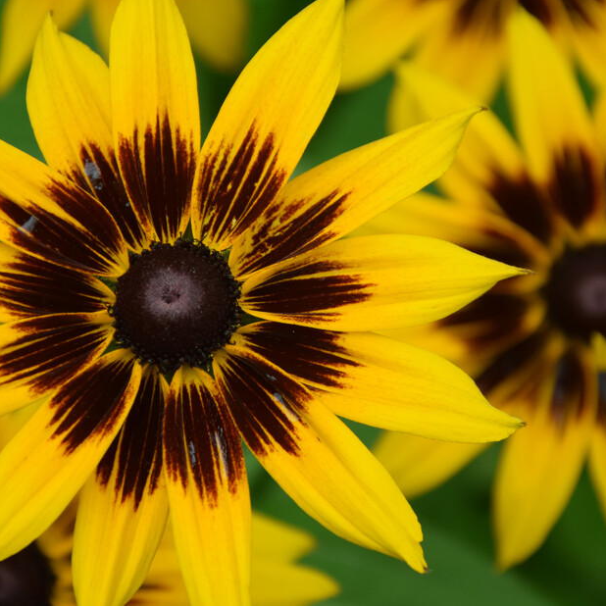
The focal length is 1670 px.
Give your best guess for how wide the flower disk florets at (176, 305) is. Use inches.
I'd put it at 0.7 inches.
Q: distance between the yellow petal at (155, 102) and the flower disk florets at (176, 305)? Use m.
It comes to 0.028 meters.
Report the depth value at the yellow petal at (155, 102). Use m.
Looks like 0.225 meters.
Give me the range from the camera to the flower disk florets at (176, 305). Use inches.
I'd say 9.1 inches.
